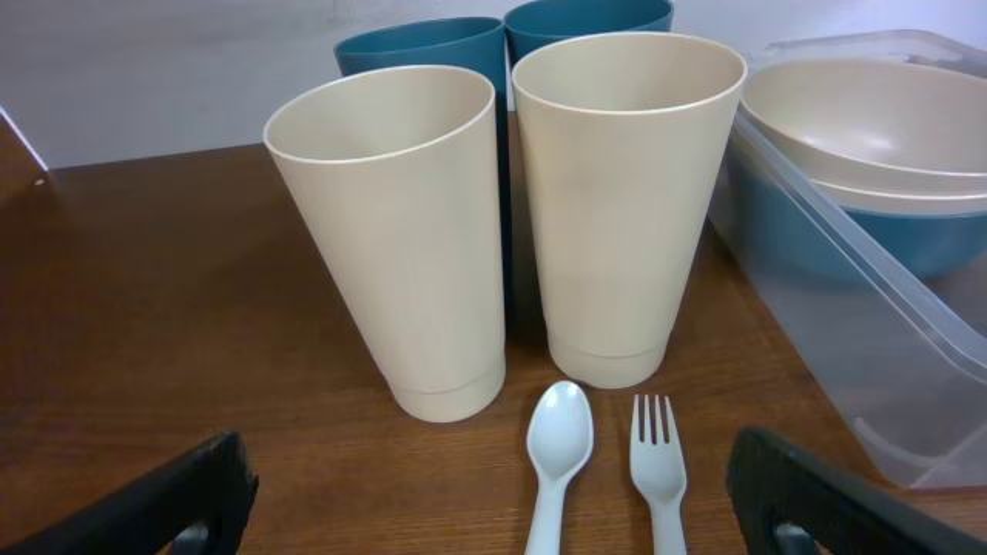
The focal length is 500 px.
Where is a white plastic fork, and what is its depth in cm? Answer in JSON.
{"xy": [656, 454], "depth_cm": 24.5}
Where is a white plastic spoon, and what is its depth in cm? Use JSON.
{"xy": [560, 430], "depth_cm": 25.7}
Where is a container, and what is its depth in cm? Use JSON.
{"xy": [885, 330], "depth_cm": 20.6}
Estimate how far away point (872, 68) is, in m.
0.35
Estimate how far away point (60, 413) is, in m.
0.31
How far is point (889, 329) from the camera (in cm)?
20.4
